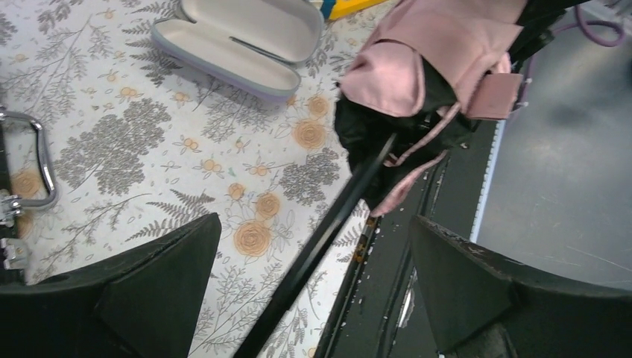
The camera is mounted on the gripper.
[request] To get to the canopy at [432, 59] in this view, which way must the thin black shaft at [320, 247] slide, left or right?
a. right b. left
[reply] a
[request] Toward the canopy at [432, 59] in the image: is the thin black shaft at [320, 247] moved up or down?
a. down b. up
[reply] b
